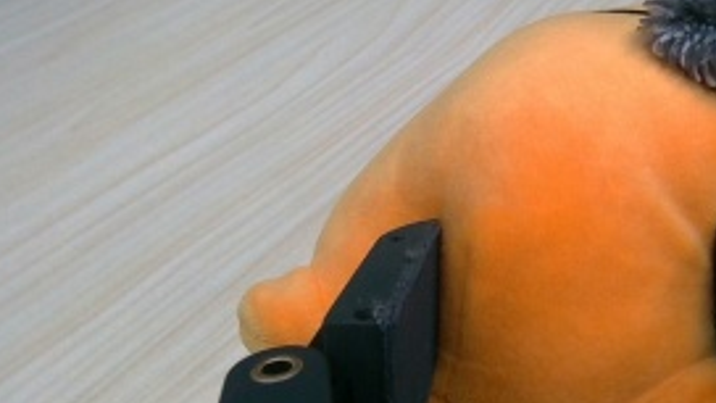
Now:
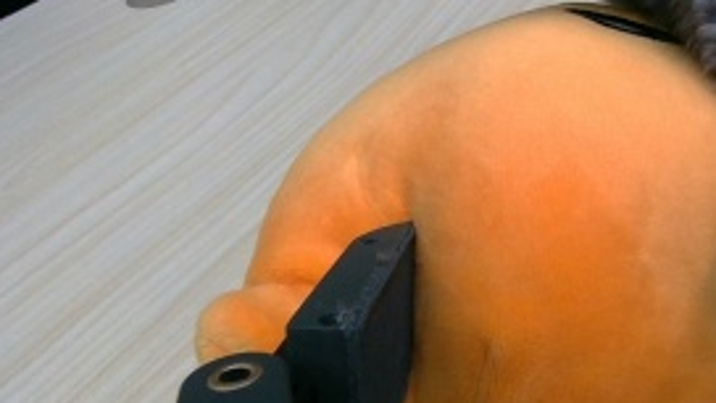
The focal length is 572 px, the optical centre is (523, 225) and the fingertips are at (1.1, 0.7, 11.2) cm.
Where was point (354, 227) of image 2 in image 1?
[559, 197]
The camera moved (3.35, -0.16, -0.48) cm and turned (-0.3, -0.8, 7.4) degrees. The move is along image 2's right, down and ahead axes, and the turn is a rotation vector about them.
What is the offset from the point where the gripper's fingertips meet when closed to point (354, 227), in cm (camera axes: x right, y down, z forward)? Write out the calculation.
Match in image 1: (559, 197)
Lens distortion: small
With the camera's turn undone = (559, 197) rotated by (0.3, 0.8, -7.4) degrees = (563, 189)
Parallax in x = 563 - 354 = 209 px
Pixels from centre = 563 - 523 = 40 px
Depth = (focal length * move right - pixels from centre * move ahead) / parallax = (572 * 3.35 - 40 * (-0.48)) / 209 = (1916.2 - (-19.2)) / 209 = 1935.4 / 209 = 9.3 cm
Right of the camera = (x - centre x) * depth / focal length = (354 - 523) * 9.3 / 572 = -2.7 cm
Down from the camera = (y - centre y) * depth / focal length = (227 - 225) * 9.3 / 572 = 0.0 cm
From the fingertips = (right, down, depth) - fingertips = (-2.7, 0.0, 9.3) - (1.1, 0.7, 11.2) = (-3.8, -0.7, -1.9) cm
Between the fingers? maybe
